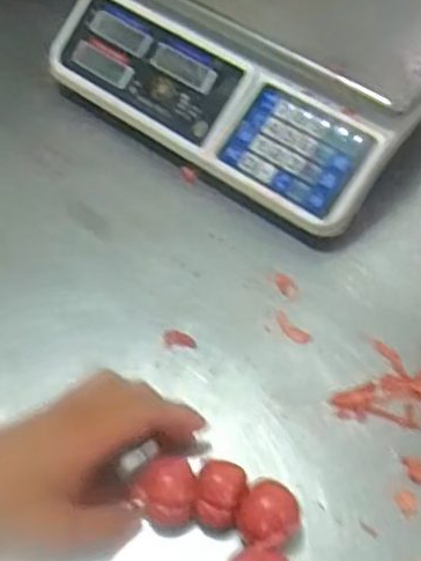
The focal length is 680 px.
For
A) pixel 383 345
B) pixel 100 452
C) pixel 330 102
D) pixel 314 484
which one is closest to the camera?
pixel 100 452

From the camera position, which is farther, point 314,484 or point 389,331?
point 389,331

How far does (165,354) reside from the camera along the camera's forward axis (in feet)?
1.652

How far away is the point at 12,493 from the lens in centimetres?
38.7

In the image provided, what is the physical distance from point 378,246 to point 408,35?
0.642 ft

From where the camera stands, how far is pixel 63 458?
391 mm

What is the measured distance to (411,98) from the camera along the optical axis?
54.7 centimetres

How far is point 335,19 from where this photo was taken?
633 mm

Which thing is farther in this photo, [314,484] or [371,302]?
[371,302]

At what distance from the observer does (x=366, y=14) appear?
0.627 metres

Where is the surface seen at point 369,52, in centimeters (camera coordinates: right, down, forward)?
(14.5, -20.8, 60.7)

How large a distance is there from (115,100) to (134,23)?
74 mm

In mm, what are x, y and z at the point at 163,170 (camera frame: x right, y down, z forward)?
(-42, -99, 609)

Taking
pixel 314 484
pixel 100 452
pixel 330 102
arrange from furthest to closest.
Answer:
pixel 330 102
pixel 314 484
pixel 100 452

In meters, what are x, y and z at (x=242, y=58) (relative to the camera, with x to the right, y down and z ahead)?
(0.028, -0.193, 0.582)

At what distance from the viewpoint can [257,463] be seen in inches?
18.09

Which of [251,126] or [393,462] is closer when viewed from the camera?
[393,462]

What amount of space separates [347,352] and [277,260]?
9.5 centimetres

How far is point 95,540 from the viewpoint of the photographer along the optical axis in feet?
1.377

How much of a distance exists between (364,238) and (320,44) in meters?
0.195

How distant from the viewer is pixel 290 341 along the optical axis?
20.04 inches

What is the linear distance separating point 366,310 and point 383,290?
0.089ft

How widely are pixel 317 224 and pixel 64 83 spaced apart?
28.0 cm
